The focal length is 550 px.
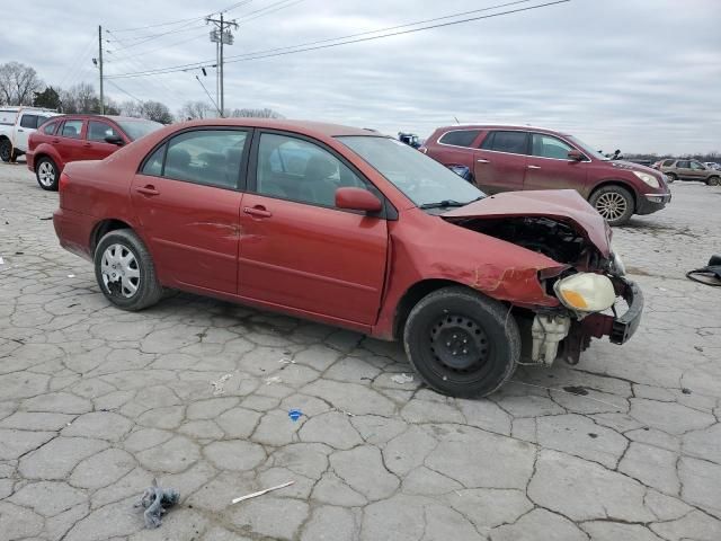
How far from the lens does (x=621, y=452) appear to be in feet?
9.36

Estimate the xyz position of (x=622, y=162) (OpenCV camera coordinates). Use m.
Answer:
(4.92, -2.02, 10.36)

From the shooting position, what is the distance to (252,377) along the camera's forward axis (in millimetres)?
3498

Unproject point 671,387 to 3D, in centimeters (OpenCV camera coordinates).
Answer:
(205, 77, 364)

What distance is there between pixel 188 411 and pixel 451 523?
5.10 feet

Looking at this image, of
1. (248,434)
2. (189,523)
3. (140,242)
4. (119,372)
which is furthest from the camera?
(140,242)

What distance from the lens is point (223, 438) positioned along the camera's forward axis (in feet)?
9.18

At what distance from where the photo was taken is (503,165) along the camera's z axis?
1056 centimetres

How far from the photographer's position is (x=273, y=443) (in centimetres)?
278

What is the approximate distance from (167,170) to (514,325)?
280cm

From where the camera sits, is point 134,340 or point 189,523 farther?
point 134,340

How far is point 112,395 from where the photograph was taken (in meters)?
3.18

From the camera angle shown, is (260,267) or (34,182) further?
(34,182)

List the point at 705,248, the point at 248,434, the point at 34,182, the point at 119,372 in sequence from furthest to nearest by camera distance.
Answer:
the point at 34,182 > the point at 705,248 > the point at 119,372 > the point at 248,434

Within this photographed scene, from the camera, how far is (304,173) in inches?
148

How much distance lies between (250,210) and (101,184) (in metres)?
1.53

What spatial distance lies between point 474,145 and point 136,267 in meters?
7.99

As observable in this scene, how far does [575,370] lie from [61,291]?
4.42m

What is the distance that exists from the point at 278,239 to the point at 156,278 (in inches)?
51.8

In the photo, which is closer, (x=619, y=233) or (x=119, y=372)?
(x=119, y=372)

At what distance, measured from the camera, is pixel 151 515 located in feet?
7.14

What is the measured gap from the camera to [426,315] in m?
3.28

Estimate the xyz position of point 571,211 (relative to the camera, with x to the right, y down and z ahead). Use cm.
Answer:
(131, -37, 341)
